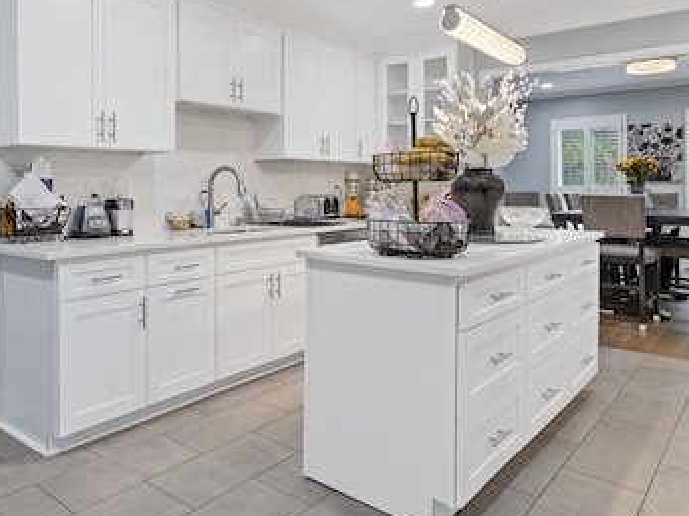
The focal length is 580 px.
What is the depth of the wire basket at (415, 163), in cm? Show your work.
Edge pixels: (372, 166), (457, 164)
Real size ≈ 31.7 cm
Apparent size = sqrt((457 - 372)^2 + (166 - 164)^2) = 85 px
Distance = focal length * real size / apparent size = 580 * 31.7 / 85 = 216.3 cm
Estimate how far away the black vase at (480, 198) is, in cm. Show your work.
Edge pixels: (478, 167), (477, 238)
Real size ≈ 32.3 cm
Apparent size = sqrt((478 - 477)^2 + (238 - 167)^2) = 71 px
Distance = focal length * real size / apparent size = 580 * 32.3 / 71 = 263.9 cm
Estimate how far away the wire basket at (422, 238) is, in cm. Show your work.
Edge pixels: (367, 235), (467, 241)
Real size ≈ 35.0 cm
Apparent size = sqrt((467 - 367)^2 + (241 - 235)^2) = 100 px
Distance = focal length * real size / apparent size = 580 * 35.0 / 100 = 203.0 cm
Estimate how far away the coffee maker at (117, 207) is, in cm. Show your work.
Edge pixels: (118, 177), (118, 236)
Real size ≈ 33.3 cm
Apparent size = 236 - 177 = 59 px
Distance = focal length * real size / apparent size = 580 * 33.3 / 59 = 327.4 cm
